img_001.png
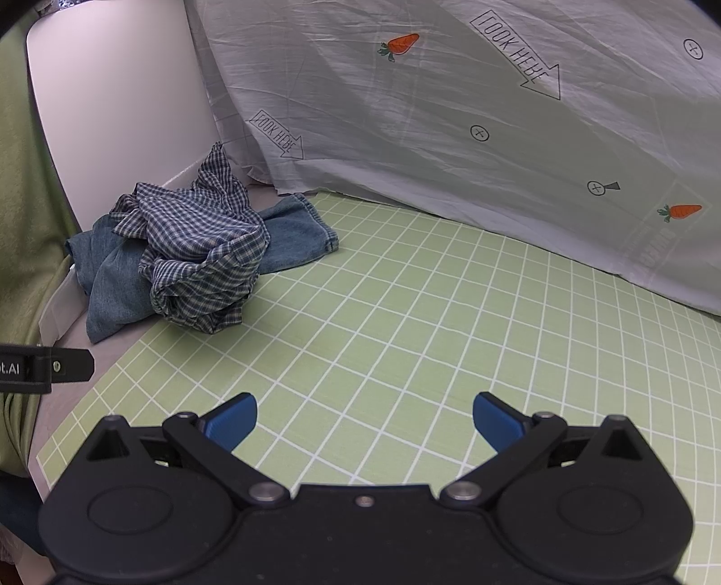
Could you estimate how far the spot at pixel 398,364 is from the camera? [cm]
32.4
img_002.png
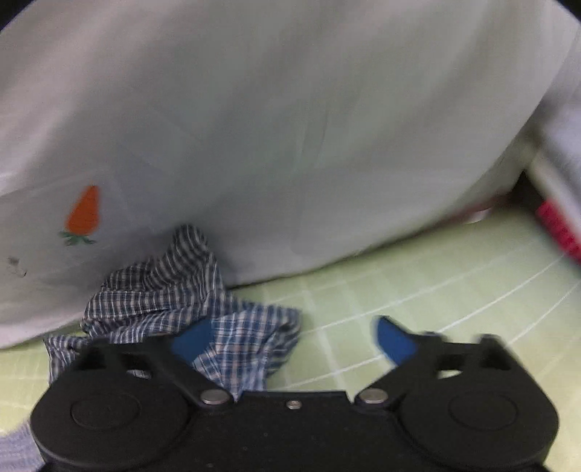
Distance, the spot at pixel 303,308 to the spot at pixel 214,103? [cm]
19.5
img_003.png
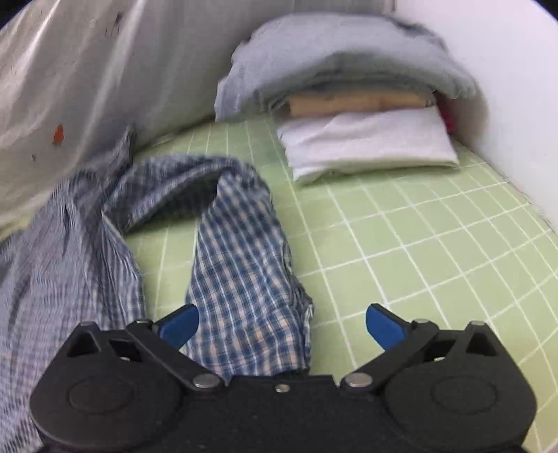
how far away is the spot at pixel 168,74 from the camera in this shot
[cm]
38.9
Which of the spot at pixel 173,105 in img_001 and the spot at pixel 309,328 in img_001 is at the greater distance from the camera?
spot at pixel 173,105 in img_001
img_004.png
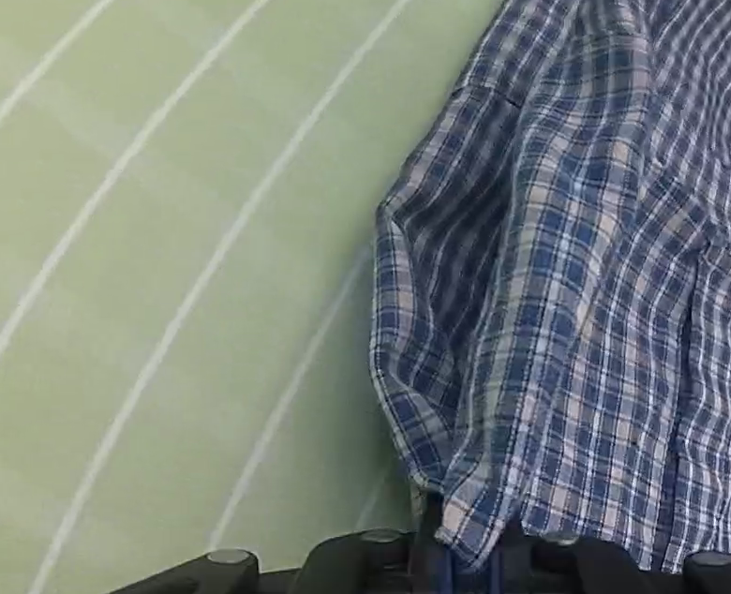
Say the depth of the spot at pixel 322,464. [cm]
21.3
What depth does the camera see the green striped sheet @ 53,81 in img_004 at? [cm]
19.4
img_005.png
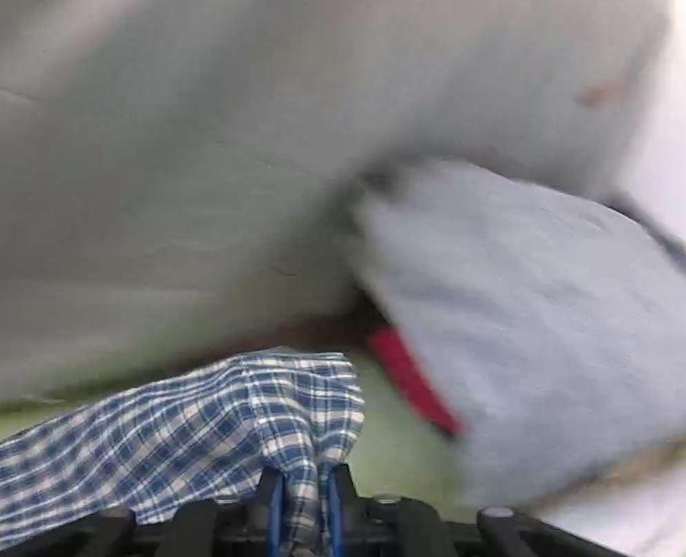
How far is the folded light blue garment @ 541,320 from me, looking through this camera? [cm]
29.1
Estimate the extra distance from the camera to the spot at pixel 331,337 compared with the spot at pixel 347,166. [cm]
11.5
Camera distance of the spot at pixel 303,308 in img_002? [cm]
25.9
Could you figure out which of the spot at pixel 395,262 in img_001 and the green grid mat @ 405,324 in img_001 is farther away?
spot at pixel 395,262 in img_001
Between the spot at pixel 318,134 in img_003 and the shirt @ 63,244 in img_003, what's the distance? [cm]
42.1
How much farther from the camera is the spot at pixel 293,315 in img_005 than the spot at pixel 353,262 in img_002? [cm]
13.7
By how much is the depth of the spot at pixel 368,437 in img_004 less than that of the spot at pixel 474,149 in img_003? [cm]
10.0
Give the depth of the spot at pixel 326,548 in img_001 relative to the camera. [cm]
4.2
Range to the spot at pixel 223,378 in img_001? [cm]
31.9
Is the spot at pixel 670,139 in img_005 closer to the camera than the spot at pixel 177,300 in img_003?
No
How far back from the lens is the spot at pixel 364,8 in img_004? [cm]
25.4
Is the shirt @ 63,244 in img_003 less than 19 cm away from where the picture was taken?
No
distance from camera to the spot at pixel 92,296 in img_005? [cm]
33.4
